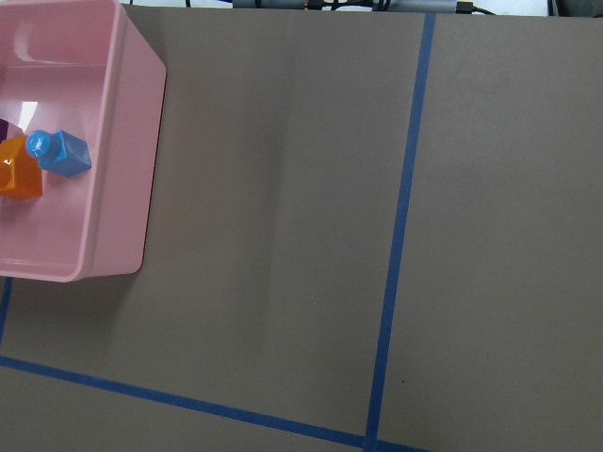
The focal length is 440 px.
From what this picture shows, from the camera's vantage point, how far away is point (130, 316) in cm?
43.3

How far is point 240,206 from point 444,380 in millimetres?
243

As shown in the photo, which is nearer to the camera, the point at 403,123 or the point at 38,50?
the point at 403,123

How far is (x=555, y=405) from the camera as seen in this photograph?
35.6 centimetres

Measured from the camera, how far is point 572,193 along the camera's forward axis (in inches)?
14.81

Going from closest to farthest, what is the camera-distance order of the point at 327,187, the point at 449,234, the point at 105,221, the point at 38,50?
the point at 105,221, the point at 449,234, the point at 327,187, the point at 38,50

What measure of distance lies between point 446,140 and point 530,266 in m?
0.133

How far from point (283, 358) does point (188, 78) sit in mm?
300

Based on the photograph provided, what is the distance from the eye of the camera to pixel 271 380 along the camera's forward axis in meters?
0.400

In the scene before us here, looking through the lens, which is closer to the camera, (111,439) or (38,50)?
(111,439)

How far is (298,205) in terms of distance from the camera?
1.371ft

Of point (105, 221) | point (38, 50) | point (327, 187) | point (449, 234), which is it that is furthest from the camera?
point (38, 50)

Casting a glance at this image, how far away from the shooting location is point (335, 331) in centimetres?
39.6

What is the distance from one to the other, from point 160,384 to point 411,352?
0.238m

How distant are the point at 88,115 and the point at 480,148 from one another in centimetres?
40.3

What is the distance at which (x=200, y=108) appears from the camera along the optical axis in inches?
17.72

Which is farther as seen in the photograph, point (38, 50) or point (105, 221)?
point (38, 50)

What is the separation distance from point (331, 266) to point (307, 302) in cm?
4.0

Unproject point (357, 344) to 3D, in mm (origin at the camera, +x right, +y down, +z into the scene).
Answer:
(49, 107, 391)

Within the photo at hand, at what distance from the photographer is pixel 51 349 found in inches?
17.46

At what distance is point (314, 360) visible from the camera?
39.5 centimetres

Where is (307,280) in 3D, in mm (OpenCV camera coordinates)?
(5, 52, 406)

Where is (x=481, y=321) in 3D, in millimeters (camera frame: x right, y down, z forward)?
(154, 84, 375)
